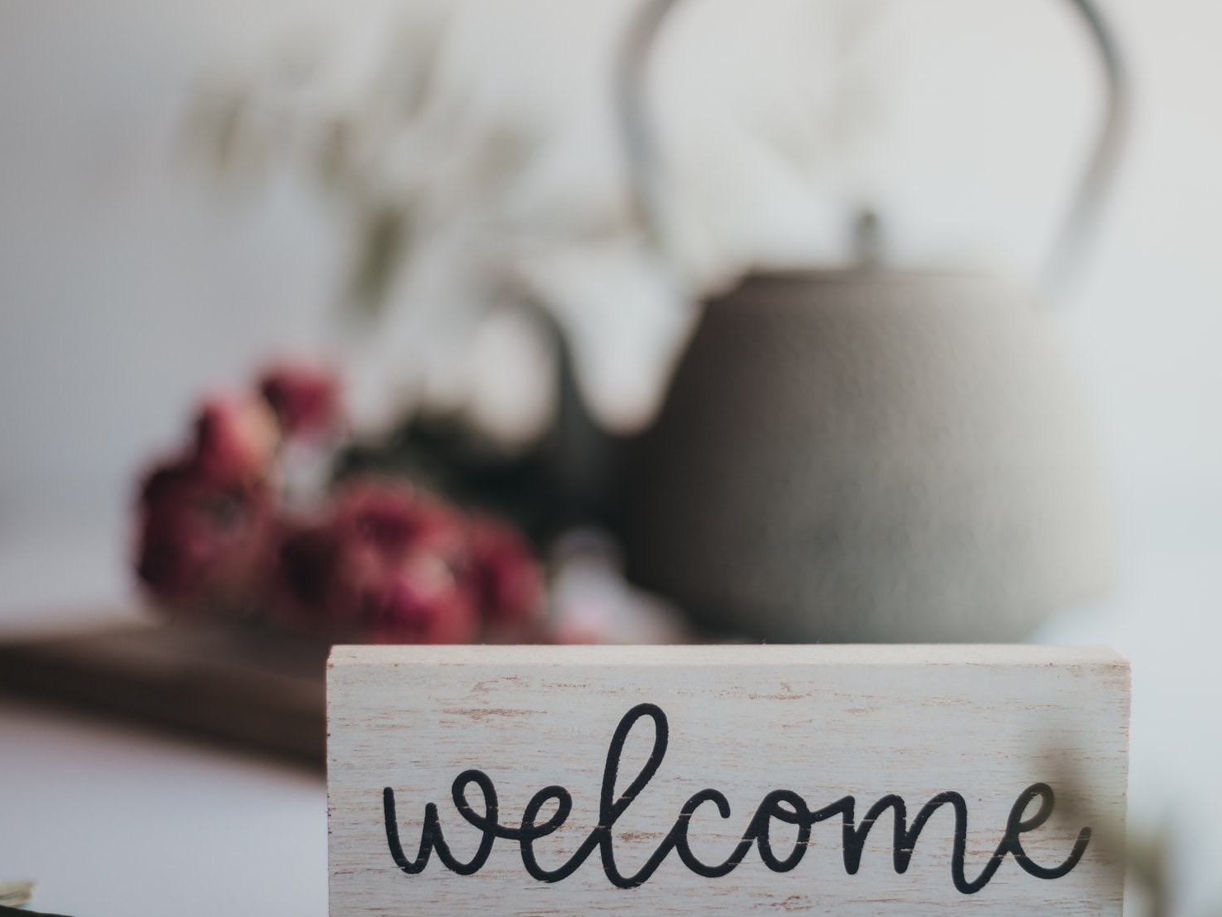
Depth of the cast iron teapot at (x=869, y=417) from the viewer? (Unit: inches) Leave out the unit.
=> 14.8
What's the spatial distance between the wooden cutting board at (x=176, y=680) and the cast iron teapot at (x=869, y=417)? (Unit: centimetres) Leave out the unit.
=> 21.4
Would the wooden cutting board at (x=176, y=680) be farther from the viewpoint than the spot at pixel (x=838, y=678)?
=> yes
